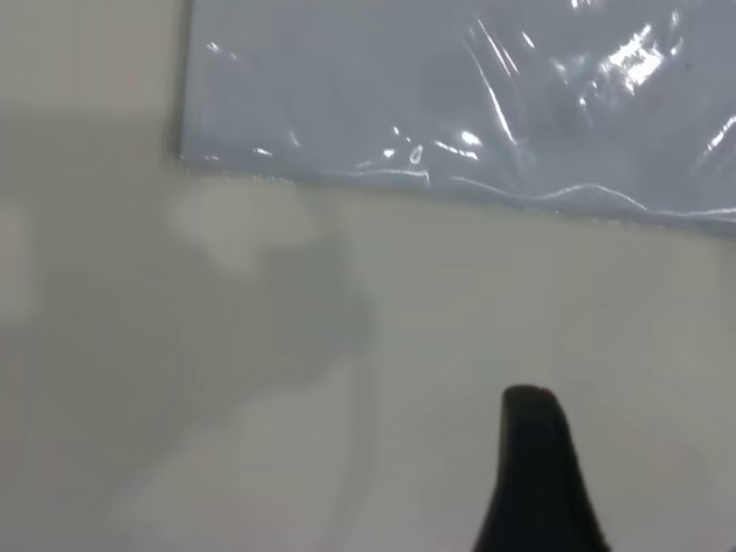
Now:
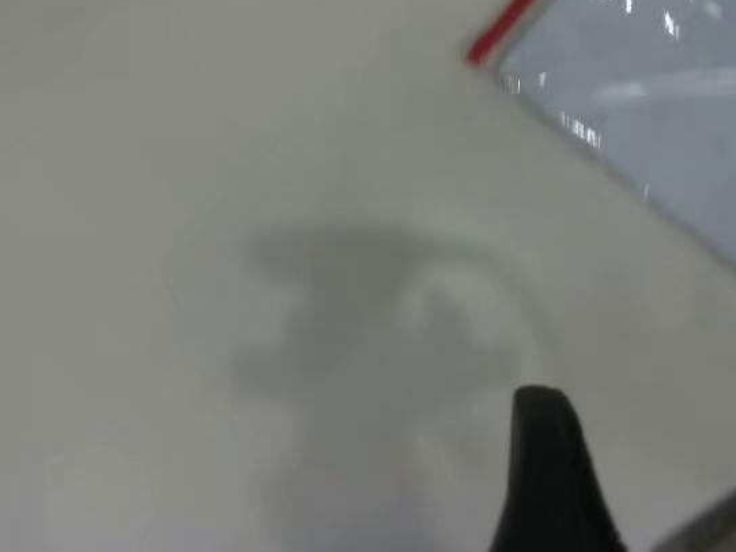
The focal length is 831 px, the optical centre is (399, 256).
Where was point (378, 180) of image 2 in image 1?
[175, 205]
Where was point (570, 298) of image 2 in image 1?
[429, 390]
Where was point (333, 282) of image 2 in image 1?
[88, 356]
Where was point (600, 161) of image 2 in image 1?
[486, 209]
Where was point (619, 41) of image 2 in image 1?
[527, 51]
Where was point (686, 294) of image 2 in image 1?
[567, 389]
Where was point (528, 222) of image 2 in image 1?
[386, 284]
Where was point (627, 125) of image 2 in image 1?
[524, 166]
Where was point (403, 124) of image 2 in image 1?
[221, 125]
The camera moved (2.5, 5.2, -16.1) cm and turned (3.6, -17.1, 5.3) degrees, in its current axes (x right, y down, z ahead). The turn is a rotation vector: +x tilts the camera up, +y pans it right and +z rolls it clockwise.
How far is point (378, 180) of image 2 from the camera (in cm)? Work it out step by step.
Match in image 1: (175, 205)
Lens distortion: small
With the camera's turn undone = (175, 205) rotated by (-3.6, 17.1, -5.3) degrees = (427, 267)
Shift in y = 267 - 180 = 87 px
Pixels from centre = 267 - 256 = 11 px
Depth = (focal length * move down - pixels from centre * move ahead) / shift = (831 * 5.2 - 11 * (-16.1)) / 87 = (4321.2 - (-177.1)) / 87 = 4498.3 / 87 = 51.7 cm
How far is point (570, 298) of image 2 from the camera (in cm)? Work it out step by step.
Match in image 1: (429, 390)
Lens distortion: small
With the camera's turn undone = (429, 390) rotated by (-3.6, 17.1, -5.3) degrees = (706, 439)
Shift in y = 439 - 298 = 141 px
Pixels from centre = 439 - 256 = 183 px
Depth = (focal length * move down - pixels from centre * move ahead) / shift = (831 * 5.2 - 183 * (-16.1)) / 141 = (4321.2 - (-2946.3)) / 141 = 7267.5 / 141 = 51.5 cm
